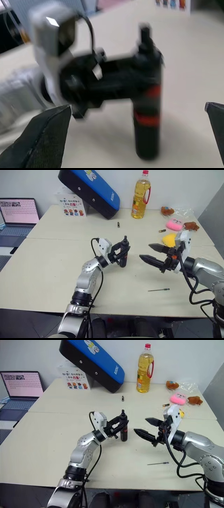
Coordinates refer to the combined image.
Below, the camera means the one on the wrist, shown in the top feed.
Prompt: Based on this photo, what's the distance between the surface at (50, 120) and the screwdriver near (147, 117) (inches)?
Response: 5.7 inches

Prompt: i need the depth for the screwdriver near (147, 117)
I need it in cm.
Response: 20.7 centimetres

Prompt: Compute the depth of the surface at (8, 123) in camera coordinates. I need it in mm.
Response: 253 millimetres

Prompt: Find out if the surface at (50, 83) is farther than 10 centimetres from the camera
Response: yes

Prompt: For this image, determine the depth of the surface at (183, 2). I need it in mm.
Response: 593 millimetres

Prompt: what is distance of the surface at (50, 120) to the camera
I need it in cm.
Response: 7.6 centimetres

